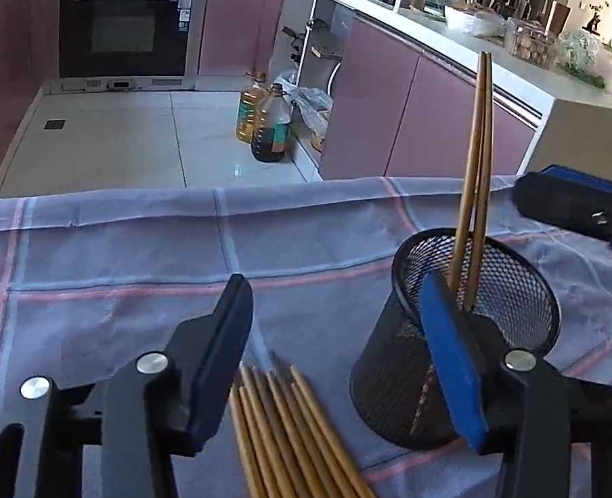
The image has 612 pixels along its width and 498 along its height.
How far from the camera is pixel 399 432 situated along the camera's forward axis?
214mm

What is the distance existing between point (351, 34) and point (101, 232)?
48.98 inches

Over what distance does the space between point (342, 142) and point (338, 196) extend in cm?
112.8

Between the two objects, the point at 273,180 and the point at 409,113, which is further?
the point at 273,180

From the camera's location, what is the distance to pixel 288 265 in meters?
0.313

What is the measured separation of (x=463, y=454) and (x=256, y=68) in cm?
239.4

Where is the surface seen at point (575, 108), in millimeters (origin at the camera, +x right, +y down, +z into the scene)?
(518, -251, 646)

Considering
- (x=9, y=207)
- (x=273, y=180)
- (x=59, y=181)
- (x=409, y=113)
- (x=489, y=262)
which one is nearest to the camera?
(x=489, y=262)

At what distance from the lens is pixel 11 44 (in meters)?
1.271

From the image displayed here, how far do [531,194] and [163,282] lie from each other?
0.227 metres

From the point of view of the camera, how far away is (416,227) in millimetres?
368

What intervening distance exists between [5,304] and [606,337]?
18.41 inches

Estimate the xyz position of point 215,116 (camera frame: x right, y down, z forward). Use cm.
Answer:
(-48.3, -67.8, 207.5)

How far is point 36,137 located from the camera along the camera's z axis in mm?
1604

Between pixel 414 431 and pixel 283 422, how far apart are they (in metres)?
0.071

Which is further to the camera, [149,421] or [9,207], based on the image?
[9,207]

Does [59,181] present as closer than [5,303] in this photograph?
No

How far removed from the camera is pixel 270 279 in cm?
29.9

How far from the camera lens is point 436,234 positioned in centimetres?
20.5

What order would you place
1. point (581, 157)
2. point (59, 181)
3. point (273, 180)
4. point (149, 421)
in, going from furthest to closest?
point (273, 180) > point (59, 181) > point (581, 157) > point (149, 421)

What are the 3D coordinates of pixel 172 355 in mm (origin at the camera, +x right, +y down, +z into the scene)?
(-31, 26, 94)

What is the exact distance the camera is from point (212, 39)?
2084mm

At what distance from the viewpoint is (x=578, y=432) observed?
0.226 ft
